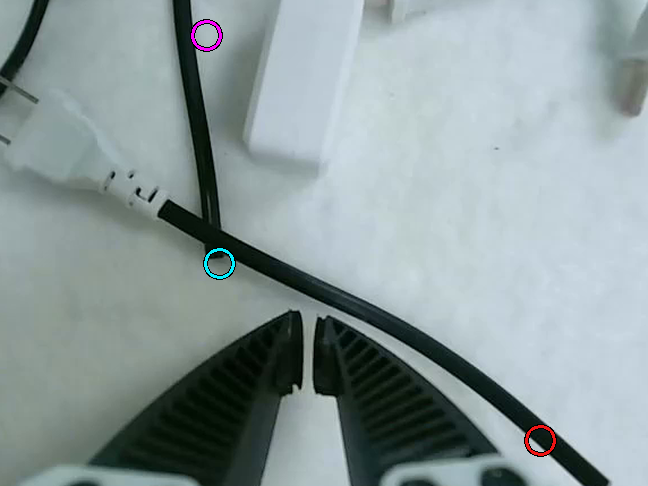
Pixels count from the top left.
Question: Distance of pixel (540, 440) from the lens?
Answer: Maybe 14 cm.

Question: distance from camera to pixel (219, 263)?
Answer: Around 15 cm.

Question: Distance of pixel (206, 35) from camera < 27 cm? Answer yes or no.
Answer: Yes.

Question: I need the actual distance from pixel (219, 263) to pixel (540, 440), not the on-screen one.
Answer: About 10 cm.

